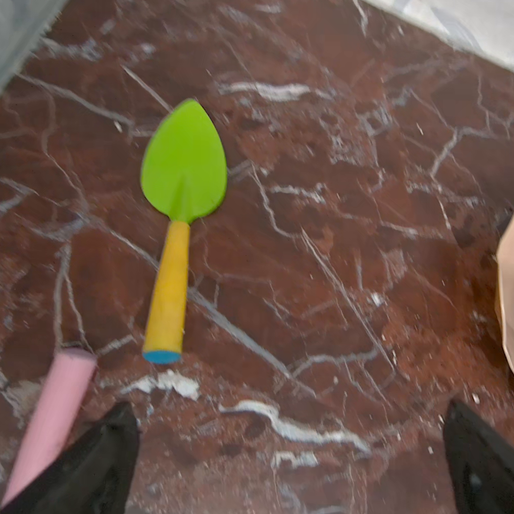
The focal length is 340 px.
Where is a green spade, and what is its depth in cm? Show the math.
Location: (184, 164)
Edges: (184, 101), (184, 327)
Apparent size = 327 - 101 = 226 px
Real size ≈ 18.8 cm
Distance = focal length × real size / apparent size = 340 × 18.8 / 226 = 28.3 cm
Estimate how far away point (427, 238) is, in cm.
35.9
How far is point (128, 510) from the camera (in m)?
0.229
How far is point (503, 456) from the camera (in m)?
0.071
